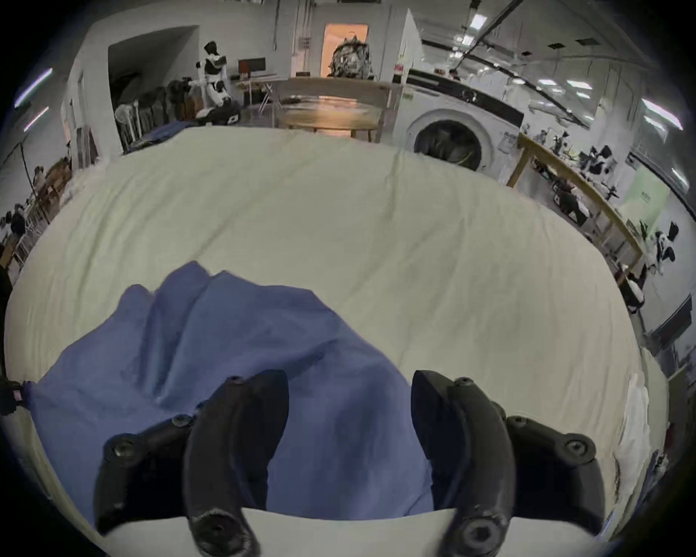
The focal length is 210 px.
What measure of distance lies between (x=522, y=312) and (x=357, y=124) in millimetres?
1349

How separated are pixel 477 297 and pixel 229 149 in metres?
0.587

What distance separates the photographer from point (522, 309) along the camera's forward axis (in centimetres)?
20.4

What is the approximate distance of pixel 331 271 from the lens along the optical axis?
211 millimetres

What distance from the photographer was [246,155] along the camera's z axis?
382 millimetres

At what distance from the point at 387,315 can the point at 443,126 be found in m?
1.042

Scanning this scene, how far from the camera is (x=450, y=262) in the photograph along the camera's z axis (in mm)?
236

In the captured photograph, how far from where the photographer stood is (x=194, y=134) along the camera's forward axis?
51.5 centimetres

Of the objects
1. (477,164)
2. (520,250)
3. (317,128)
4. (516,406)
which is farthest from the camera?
(317,128)

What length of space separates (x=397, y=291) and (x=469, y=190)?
13.08 inches

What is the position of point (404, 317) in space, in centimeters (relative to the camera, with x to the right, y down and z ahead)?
(5.2, 3.6, 18.8)

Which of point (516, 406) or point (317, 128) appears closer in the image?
point (516, 406)

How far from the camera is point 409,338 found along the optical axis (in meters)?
0.176

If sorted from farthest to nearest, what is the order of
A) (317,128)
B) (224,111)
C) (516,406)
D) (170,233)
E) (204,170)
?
(224,111) > (317,128) > (204,170) > (170,233) > (516,406)

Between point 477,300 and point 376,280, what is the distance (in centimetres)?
11.7

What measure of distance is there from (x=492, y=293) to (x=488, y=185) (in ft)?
1.226

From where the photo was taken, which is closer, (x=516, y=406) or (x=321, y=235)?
(x=516, y=406)

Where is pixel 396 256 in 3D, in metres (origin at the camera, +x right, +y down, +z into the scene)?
(0.054, -0.025, 0.232)

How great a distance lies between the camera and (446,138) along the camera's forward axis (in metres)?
0.826

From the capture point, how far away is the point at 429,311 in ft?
0.635

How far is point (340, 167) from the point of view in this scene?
361mm

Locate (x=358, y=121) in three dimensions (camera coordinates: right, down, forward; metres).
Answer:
(0.067, -1.021, 1.148)
